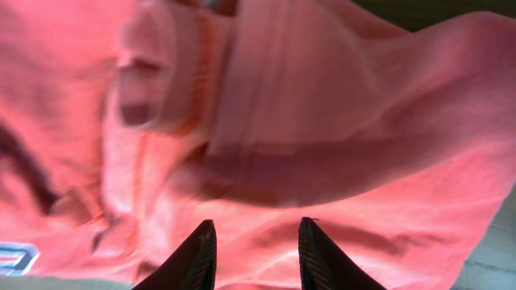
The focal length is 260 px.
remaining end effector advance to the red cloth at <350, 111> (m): 0.041
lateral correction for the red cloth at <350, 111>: right
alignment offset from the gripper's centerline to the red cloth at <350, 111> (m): right 0.042 / up 0.036
